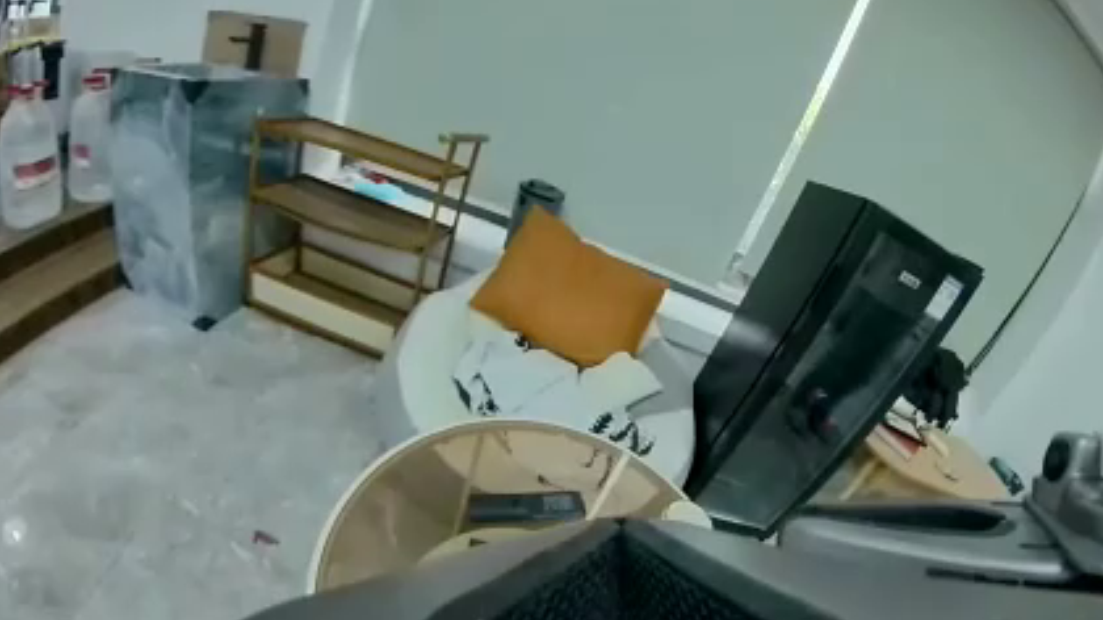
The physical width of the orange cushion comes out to 0.35 m.
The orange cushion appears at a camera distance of 1.23 m.
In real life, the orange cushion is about 0.51 m long.
